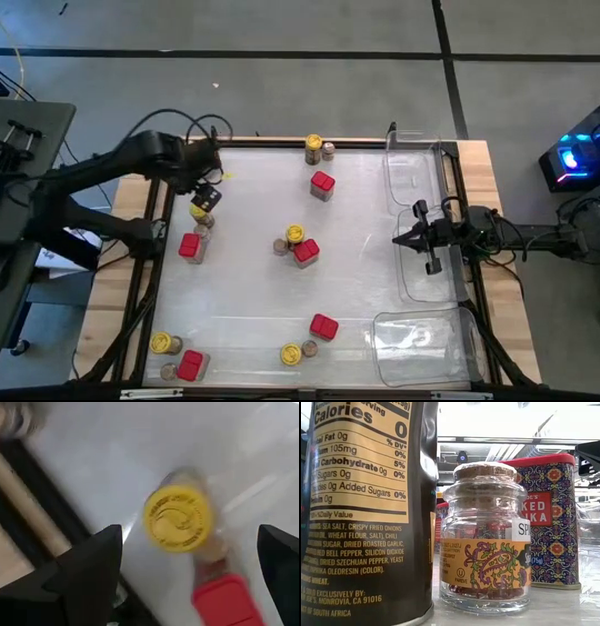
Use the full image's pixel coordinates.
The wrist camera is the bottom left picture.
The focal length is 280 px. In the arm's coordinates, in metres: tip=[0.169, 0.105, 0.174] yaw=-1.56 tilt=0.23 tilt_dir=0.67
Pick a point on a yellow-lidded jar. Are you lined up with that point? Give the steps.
Yellow-lidded jar: pixel (178, 519)
Where the gripper would land: (199, 502)
Error right in the image ≈ -0.013 m
Error up in the image ≈ -0.011 m
Image right, in the arm's axes = (cos(yaw), sin(yaw)) = (cos(-1.56), sin(-1.56)) = (0.011, -1.000)
Image up, in the arm's axes = (-sin(yaw), cos(yaw)) = (1.000, 0.011)
Move = error right × image right + error up × image up = -0.013 × (0.011, -1.000) + (-0.011) × (1.000, 0.011) = (-0.011, 0.013) m
New position = tip + move = (0.169, 0.105) + (-0.011, 0.013) = (0.158, 0.118) m
Length of the move = √((-0.011)² + 0.013²) = 0.017 m
Lined up (within 0.02 m)? 0.017 < 0.02, so yes
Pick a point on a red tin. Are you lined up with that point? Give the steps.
Red tin: pixel (230, 608)
Where the gripper would land: (199, 502)
Error right in the image ≈ 0.025 m
Error up in the image ≈ -0.097 m
Image right, in the arm's axes = (cos(yaw), sin(yaw)) = (cos(-1.56), sin(-1.56)) = (0.011, -1.000)
Image up, in the arm's axes = (-sin(yaw), cos(yaw)) = (1.000, 0.011)
Move = error right × image right + error up × image up = 0.025 × (0.011, -1.000) + (-0.097) × (1.000, 0.011) = (-0.097, -0.026) m
New position = tip + move = (0.169, 0.105) + (-0.097, -0.026) = (0.072, 0.079) m
Length of the move = √((-0.097)² + (-0.026)²) = 0.100 m
Lined up (within 0.02 m)? 0.100 ≥ 0.02, so no
